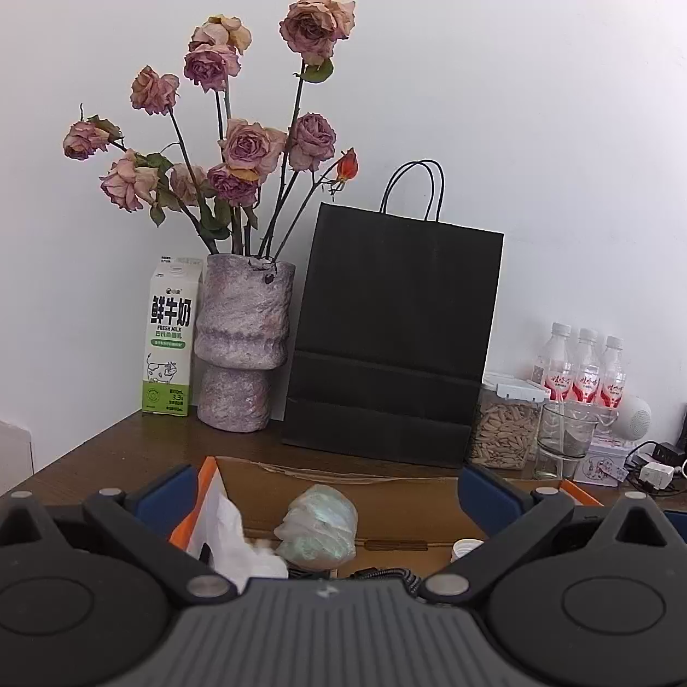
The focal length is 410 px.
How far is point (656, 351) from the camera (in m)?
0.608
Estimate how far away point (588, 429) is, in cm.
46.7
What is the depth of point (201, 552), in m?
0.214
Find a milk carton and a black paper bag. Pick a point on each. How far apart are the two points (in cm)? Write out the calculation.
Milk carton: pixel (175, 280), depth ~ 54.5 cm
Black paper bag: pixel (400, 295), depth ~ 51.9 cm
Gap across the image ~ 31.3 cm
Depth gap = 54.5 - 51.9 = 2.6 cm
Straight-line distance = sqrt(gap across the image**2 + depth gap**2) = sqrt(31.3**2 + 2.6**2) = 31.4 cm
